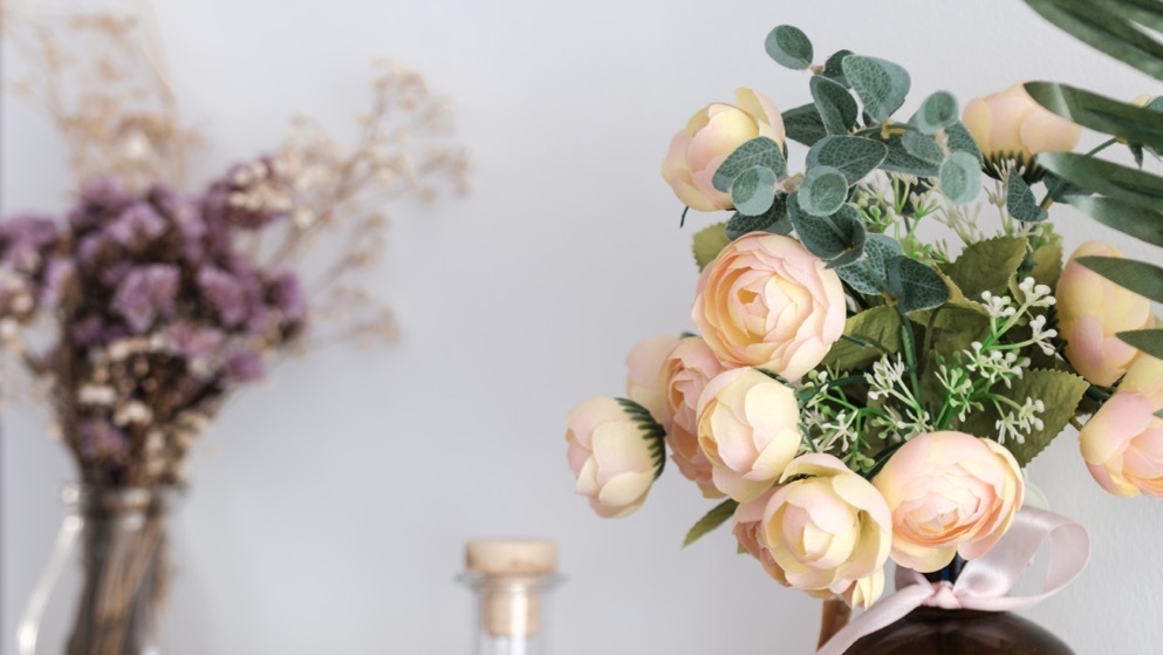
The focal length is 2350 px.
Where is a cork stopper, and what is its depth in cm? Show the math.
Location: (511, 582)
Edge pixels: (508, 540), (512, 636)
Size in pixels = sqrt((512 - 508)^2 + (636 - 540)^2) = 96 px
True size: about 4.0 cm
Depth = focal length * true size / size in pixels = 2350 * 4.0 / 96 = 97.9 cm
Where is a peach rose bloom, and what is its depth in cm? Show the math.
Location: (683, 408)
Edge pixels: (686, 338), (705, 496)
Size in pixels = sqrt((705 - 686)^2 + (496 - 338)^2) = 159 px
True size: about 5.4 cm
Depth = focal length * true size / size in pixels = 2350 * 5.4 / 159 = 79.8 cm
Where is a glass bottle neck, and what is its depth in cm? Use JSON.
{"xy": [512, 621], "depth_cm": 98.9}
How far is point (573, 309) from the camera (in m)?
1.048
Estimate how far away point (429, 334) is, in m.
1.105
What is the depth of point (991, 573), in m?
0.813
